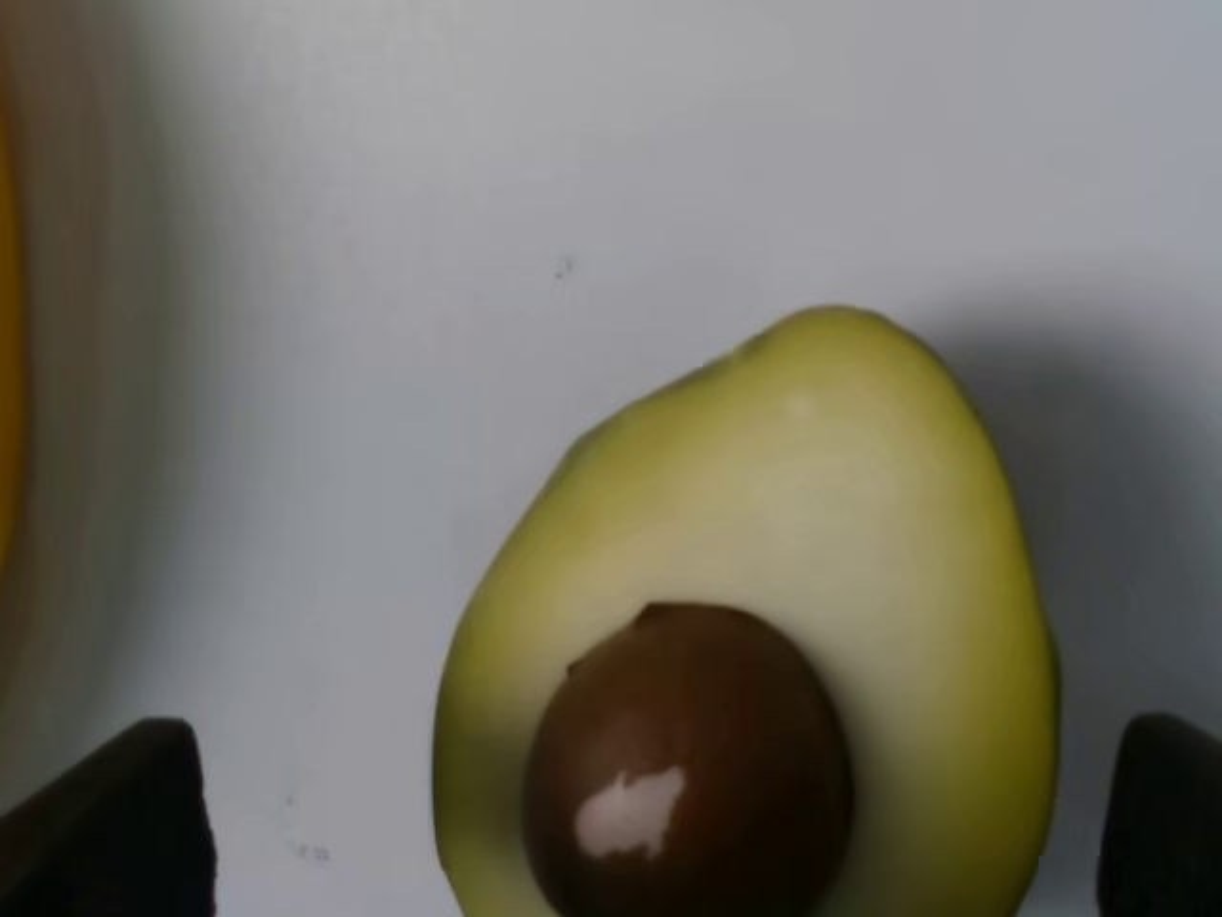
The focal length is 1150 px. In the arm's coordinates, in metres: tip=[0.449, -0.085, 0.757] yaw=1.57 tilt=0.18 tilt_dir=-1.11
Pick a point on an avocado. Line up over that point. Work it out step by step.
Avocado: at (764, 650)
Spot straight below the gripper: (652, 762)
Gap right in the image ≈ 0.010 m
Gap up in the image ≈ 0.019 m
Image right, in the arm's axes = (cos(yaw), sin(yaw)) = (cos(1.57), sin(1.57)) = (0.001, 1.000)
Image up, in the arm's axes = (-sin(yaw), cos(yaw)) = (-1.000, 0.001)
Move = gap right * image right + gap up * image up = 0.010 * (0.001, 1.000) + 0.019 * (-1.000, 0.001) = (-0.019, 0.010) m
New position = tip + move = (0.449, -0.085) + (-0.019, 0.010) = (0.430, -0.075) m
Distance to move = sqrt((-0.019)^2 + 0.010^2) = 0.021 m
Lined up to begin with (within 0.02 m)? 0.021 >= 0.02, so no
